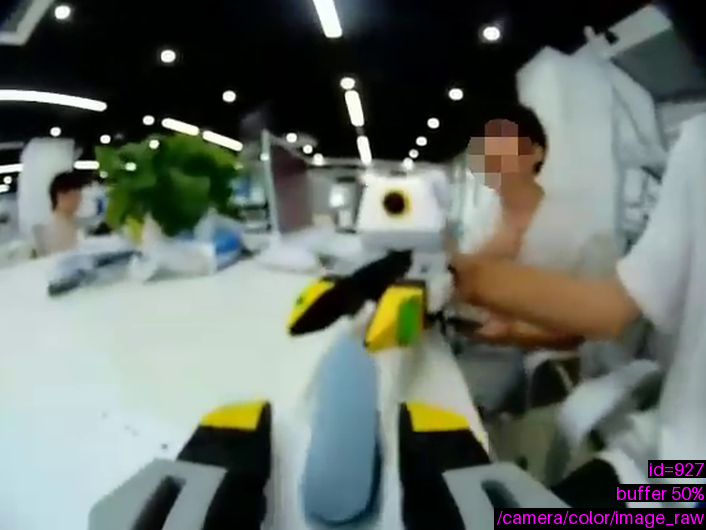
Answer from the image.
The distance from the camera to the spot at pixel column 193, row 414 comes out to 0.4 ft.
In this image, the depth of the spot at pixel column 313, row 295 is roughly 0.6 ft.
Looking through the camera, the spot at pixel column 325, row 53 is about 8.5 ft away.
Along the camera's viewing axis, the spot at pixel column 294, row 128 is 15.6 ft out.
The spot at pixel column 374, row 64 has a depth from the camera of 9.3 ft.
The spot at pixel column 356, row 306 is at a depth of 0.7 ft.
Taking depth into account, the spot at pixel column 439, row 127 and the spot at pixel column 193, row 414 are 18.0 ft apart.
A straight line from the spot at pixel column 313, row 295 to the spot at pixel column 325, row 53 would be 11.8 ft long.
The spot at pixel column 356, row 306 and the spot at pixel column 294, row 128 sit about 17.7 ft from each other.
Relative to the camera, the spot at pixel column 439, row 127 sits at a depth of 15.0 ft.
